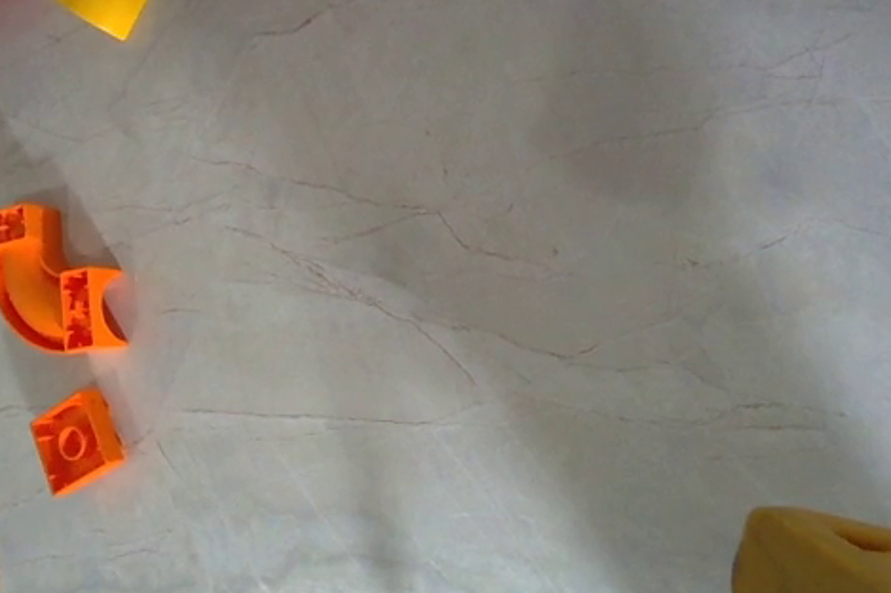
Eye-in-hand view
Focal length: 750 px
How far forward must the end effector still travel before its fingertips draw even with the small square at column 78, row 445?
Estimated 6.5in.

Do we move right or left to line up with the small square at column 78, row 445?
The small square at column 78, row 445? left.

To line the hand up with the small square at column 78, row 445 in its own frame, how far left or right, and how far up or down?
Move the gripper 4.3in left and 4.6in down.

